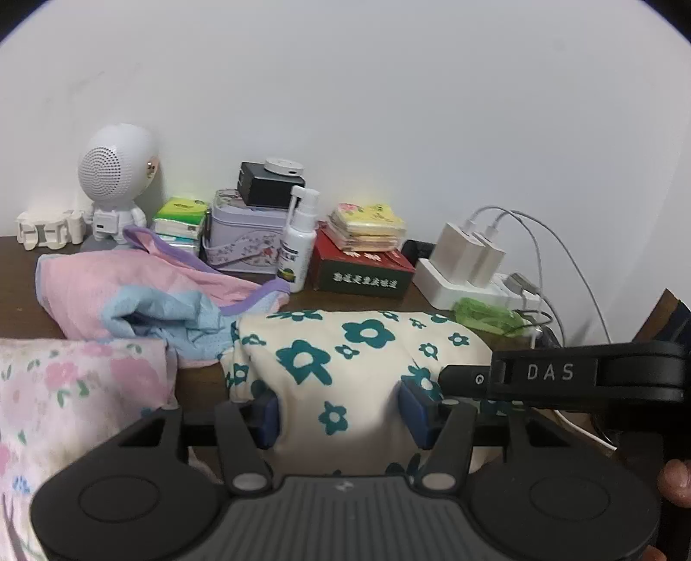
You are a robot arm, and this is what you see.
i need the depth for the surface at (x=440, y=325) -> Close to 20.3 centimeters.
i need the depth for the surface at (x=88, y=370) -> Close to 9.4 centimeters.
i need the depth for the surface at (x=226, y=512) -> Close to 4.9 centimeters.
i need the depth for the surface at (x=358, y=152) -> Close to 31.6 centimeters.
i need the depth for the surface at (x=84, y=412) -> Close to 8.2 centimeters.
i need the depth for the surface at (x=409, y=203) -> Close to 37.2 centimeters.
